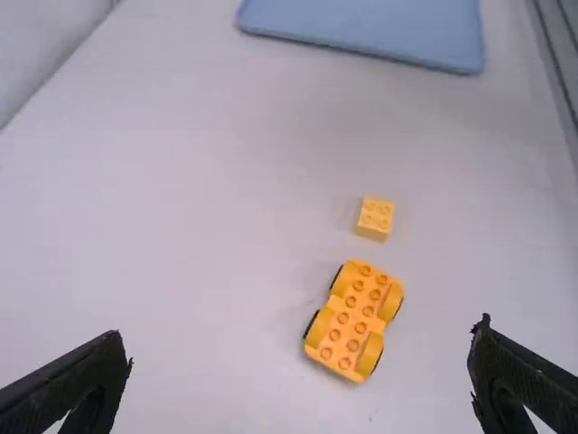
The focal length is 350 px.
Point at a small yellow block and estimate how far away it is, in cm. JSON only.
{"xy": [375, 220], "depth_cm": 34.3}
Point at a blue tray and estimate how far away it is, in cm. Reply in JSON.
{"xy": [360, 27], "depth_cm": 54.2}
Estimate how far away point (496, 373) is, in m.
0.08
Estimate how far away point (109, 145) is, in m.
0.40
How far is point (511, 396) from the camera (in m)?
0.08
